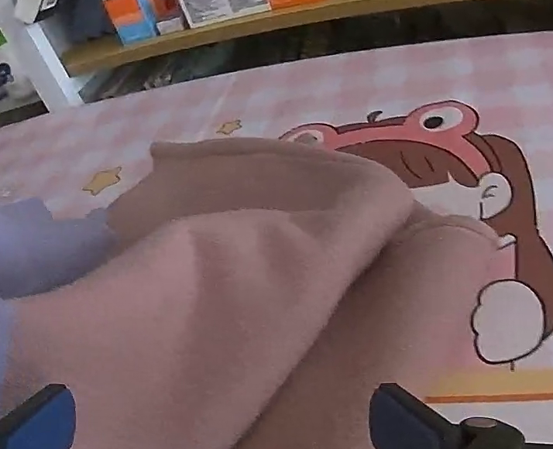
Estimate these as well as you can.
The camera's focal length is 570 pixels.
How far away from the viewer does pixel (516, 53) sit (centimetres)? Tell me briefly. It's roughly 39.6 cm from the lens.
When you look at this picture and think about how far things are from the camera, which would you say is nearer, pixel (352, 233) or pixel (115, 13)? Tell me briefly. Pixel (352, 233), it seems.
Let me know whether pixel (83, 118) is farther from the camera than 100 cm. no
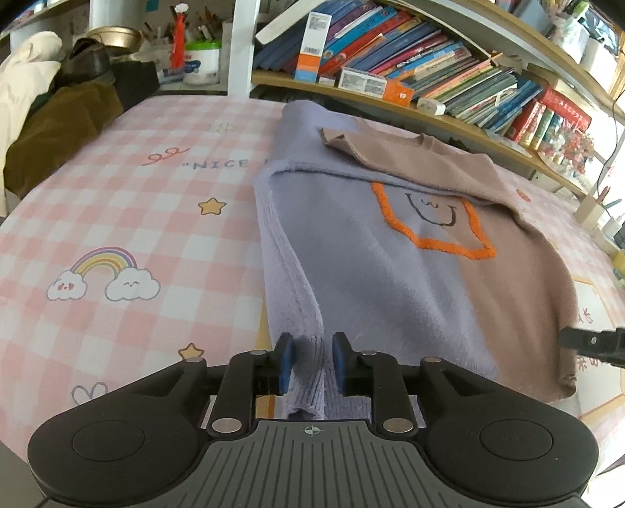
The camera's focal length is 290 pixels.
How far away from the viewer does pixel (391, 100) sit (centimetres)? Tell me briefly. It's roughly 47.7 cm from the lens.
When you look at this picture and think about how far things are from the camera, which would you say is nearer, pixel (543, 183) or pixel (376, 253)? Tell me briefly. Pixel (376, 253), it seems.
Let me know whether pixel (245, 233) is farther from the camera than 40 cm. no
